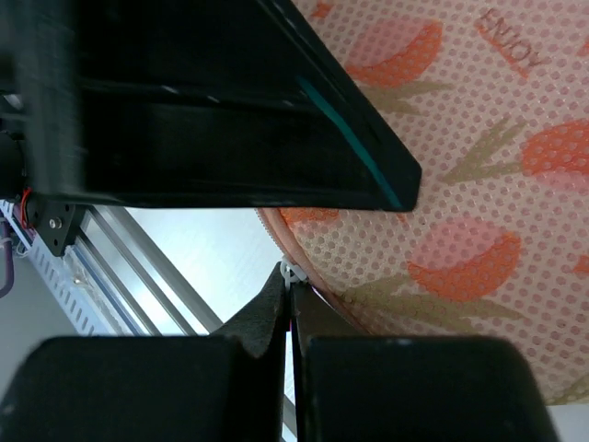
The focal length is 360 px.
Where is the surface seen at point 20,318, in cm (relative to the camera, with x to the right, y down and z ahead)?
(-30.0, 10.6, 39.2)

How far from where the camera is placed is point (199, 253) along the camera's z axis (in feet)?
0.816

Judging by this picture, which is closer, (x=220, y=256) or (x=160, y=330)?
(x=220, y=256)

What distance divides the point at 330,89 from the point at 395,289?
65 mm

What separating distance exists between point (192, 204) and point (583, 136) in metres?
0.109

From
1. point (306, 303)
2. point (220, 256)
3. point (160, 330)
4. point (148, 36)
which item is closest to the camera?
point (148, 36)

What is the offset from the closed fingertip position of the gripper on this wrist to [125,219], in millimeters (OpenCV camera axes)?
(-132, -23, 139)

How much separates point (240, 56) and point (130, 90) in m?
0.026

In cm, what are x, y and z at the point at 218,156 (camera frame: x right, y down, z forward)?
(-1.8, -1.6, 8.7)

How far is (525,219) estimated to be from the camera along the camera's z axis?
0.103m

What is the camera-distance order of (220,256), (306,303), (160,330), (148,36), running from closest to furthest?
(148,36) → (306,303) → (220,256) → (160,330)

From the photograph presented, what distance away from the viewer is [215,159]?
0.285 ft

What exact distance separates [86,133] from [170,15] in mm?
32

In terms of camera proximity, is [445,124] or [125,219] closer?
[445,124]

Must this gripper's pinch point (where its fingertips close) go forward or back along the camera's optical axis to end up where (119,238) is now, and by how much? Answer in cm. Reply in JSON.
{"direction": "forward", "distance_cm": 14.5}

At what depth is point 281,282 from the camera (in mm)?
122

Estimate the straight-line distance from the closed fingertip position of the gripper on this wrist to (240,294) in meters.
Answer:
0.093

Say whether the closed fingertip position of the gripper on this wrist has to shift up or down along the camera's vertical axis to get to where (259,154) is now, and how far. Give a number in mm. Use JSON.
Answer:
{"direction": "up", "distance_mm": 37}

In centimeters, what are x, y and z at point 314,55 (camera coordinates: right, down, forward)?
(0.5, -3.8, 8.3)

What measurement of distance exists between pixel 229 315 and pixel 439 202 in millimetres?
171

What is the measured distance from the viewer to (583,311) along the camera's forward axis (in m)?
0.098

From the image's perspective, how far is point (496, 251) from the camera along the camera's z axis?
0.344 feet

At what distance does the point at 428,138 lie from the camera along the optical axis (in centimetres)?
11.4

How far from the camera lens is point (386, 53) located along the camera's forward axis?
12.1 centimetres

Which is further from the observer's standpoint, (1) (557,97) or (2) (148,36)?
(1) (557,97)

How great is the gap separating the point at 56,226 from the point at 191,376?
35.5 centimetres

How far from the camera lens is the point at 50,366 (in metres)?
0.033
